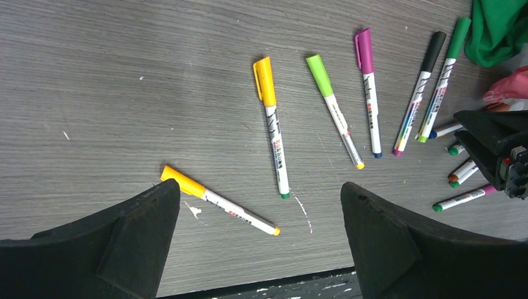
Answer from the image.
the yellow-capped pen at (191, 187) distance to camera:
0.237 metres
the lime-capped pen at (314, 60) depth estimate:
0.239 metres
the yellow-capped pen at (191, 187) lateral displacement:
0.061 metres to the left
the lime-capped pen at (314, 60) offset left or right:
0.047 metres to the right
